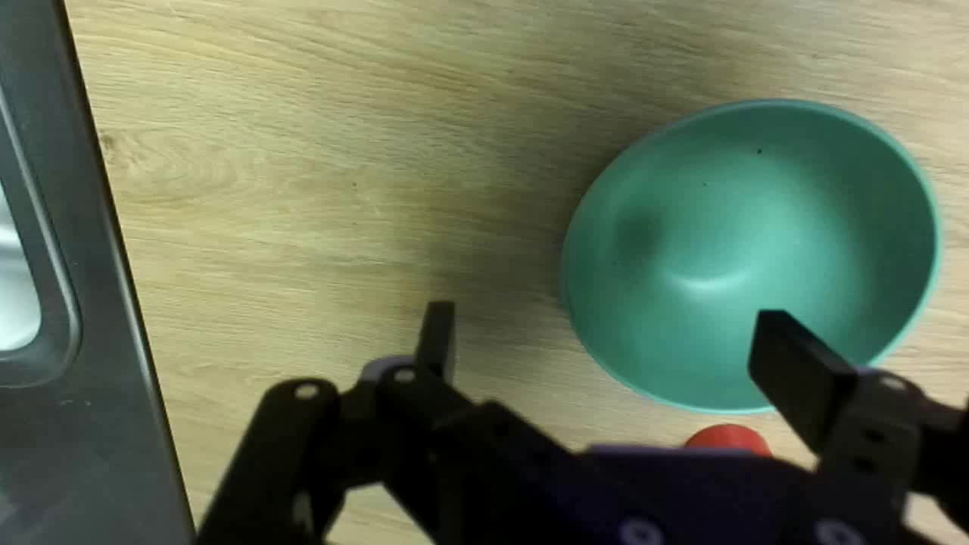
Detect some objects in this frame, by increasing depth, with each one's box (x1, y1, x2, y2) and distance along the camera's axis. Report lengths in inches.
- green bowl: [560, 100, 940, 413]; 11.7 in
- black sink: [0, 0, 193, 545]; 19.4 in

